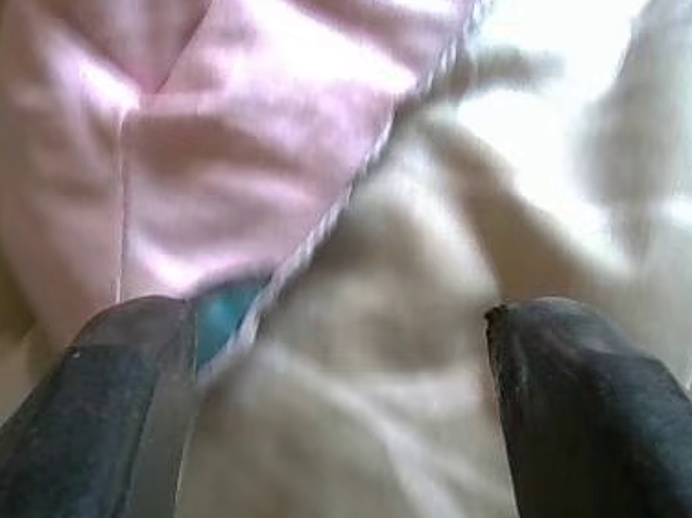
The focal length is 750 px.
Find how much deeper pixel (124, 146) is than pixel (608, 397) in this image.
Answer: 7.9 cm
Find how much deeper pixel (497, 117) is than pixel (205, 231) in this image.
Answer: 3.7 cm
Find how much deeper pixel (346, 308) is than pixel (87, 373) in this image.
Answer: 11.0 cm
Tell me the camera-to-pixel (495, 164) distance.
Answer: 18.3 cm
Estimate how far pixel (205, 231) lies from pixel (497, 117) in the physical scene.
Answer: 8.2 cm
